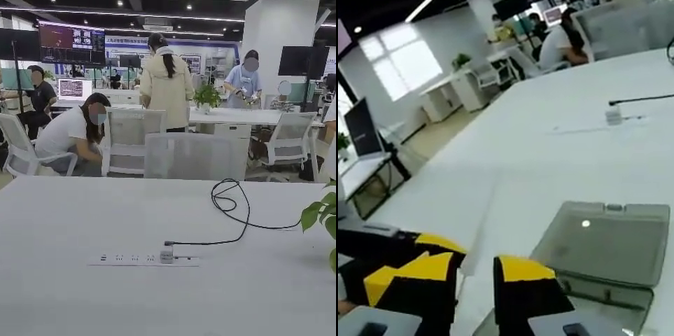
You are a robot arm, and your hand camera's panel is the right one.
### Determine whether pixel (432, 215) is positioned at a distance of less than 110 cm from the camera.
yes

### What is the depth value of the open plastic box seen at (618, 251)?
approximately 24.6 cm

### How far from the camera would you say pixel (419, 227) is?
approximately 52.0 cm

### Could you check if pixel (362, 232) is closer to the camera than 40 cm?
yes

### How distant is pixel (401, 61) from pixel (419, 227)?
approximately 539.1 cm

### I need the actual distance from pixel (362, 232) to the open plastic box seen at (618, 251), not the on-screen one.
approximately 27.2 cm

### Estimate how far from the lens pixel (620, 216) is.
approximately 28.6 cm

